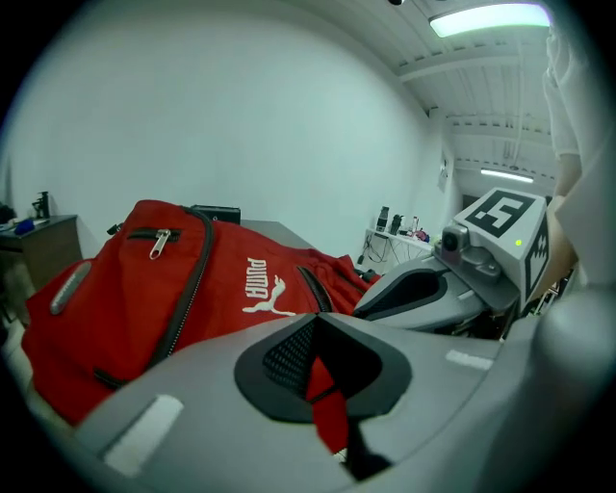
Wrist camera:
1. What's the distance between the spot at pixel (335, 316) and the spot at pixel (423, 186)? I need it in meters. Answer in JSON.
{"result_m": 2.503}
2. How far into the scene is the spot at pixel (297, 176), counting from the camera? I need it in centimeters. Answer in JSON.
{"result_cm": 93.6}
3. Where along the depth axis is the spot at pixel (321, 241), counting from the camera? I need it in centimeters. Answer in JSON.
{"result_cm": 124.2}
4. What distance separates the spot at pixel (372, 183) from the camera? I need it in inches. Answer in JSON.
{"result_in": 51.1}
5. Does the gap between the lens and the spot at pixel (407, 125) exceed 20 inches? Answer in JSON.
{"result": true}
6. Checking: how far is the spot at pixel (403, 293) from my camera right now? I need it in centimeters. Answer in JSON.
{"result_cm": 13.1}
